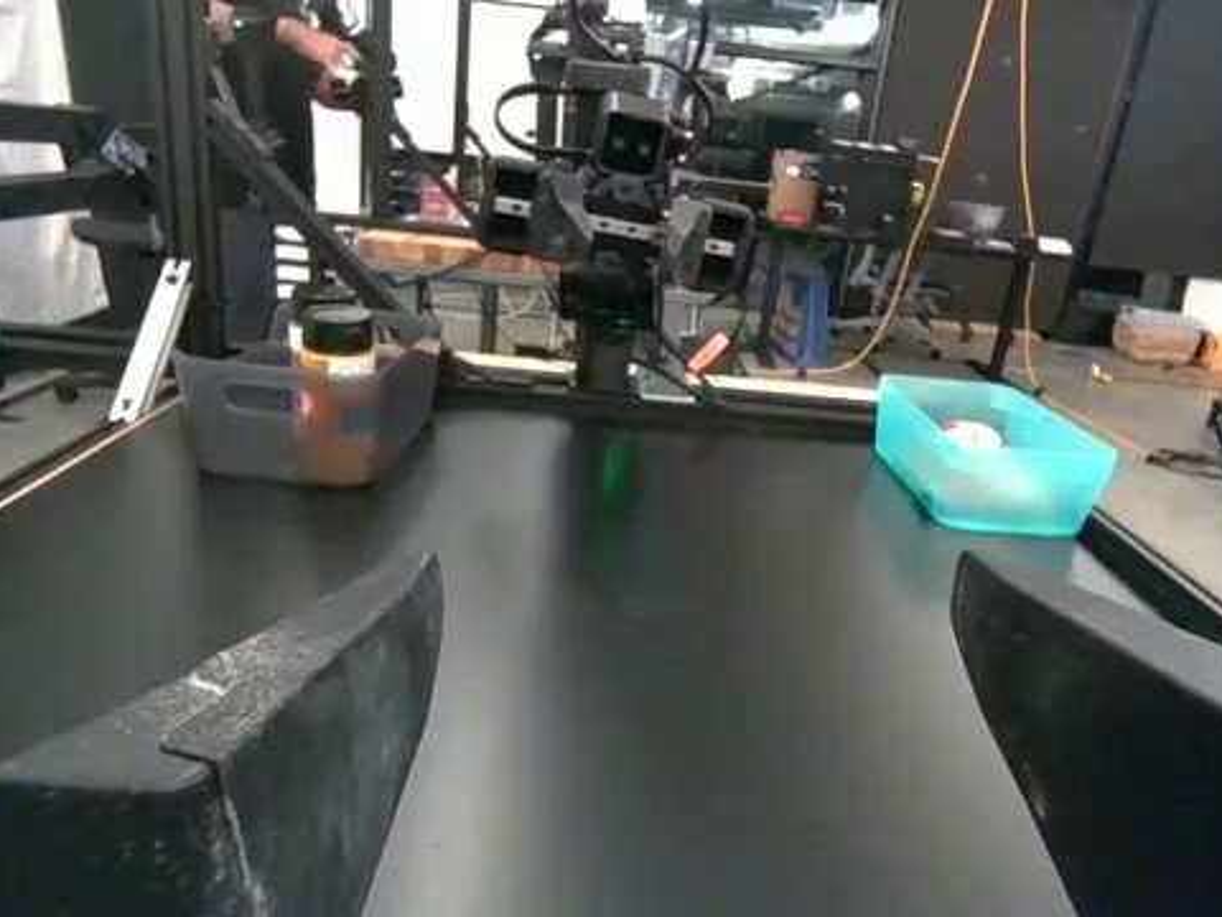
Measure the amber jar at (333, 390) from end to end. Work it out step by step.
Physical span ≈ 11.6 cm
Edges: (333, 306), (333, 485)
Span in the image = 485 - 306 = 179 px
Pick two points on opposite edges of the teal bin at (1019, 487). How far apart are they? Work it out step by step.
Physical span ≈ 18.5 cm
Edges: (876, 447), (1112, 469)
Span in the image = sqrt((1112 - 876)^2 + (469 - 447)^2) = 237 px
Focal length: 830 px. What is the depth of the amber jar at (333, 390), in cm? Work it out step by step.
Distance = focal length * physical span / span in the image = 830 * 11.6 / 179 = 53.8 cm
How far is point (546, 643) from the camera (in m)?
0.411
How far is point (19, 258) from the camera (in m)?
2.940
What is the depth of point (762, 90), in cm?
428.5
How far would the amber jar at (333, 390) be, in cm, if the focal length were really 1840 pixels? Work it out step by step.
Distance = focal length * physical span / span in the image = 1840 * 11.6 / 179 = 119.2 cm
